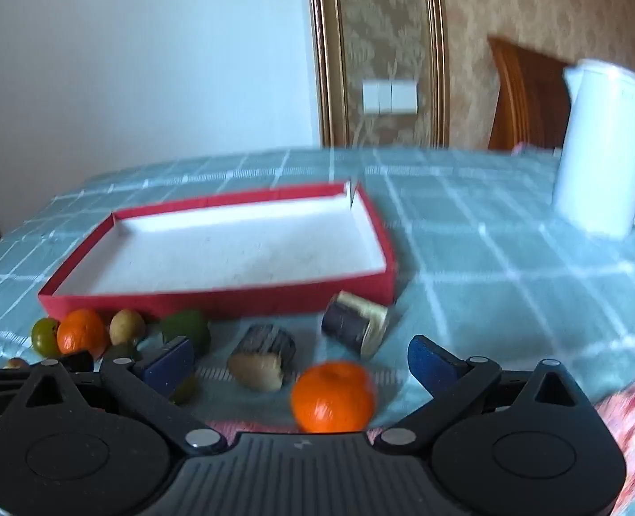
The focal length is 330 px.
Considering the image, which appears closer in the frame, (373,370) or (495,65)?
(373,370)

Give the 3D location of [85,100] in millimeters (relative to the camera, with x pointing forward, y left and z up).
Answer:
(745, 691, 479)

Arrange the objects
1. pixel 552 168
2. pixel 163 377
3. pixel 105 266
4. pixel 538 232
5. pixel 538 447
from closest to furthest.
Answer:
pixel 538 447
pixel 163 377
pixel 105 266
pixel 538 232
pixel 552 168

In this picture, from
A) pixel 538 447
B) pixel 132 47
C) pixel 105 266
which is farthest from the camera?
pixel 132 47

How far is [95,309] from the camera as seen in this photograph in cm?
22.8

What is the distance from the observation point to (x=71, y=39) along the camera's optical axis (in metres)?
0.632

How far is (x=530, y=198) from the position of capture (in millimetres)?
456

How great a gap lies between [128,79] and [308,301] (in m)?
0.925

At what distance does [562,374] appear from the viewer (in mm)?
71

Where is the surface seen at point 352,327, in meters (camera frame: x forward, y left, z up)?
(0.200, -0.022, -0.042)

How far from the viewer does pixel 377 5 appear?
28.61 inches

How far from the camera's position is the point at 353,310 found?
20.7cm

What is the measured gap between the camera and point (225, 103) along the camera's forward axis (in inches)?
33.97

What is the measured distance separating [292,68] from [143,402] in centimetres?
98.0

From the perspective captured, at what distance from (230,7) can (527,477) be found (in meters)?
1.046

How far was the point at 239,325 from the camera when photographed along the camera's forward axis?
24.1 cm

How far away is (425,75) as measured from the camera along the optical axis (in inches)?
33.69

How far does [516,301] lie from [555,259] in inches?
4.41

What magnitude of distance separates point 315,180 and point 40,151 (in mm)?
955

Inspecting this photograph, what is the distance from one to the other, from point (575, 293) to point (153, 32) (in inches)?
42.58

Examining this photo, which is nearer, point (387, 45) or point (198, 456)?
point (198, 456)

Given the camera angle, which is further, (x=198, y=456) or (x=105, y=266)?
(x=105, y=266)

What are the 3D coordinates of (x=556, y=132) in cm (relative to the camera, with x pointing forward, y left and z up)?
(95.1, -90.2, 46.6)
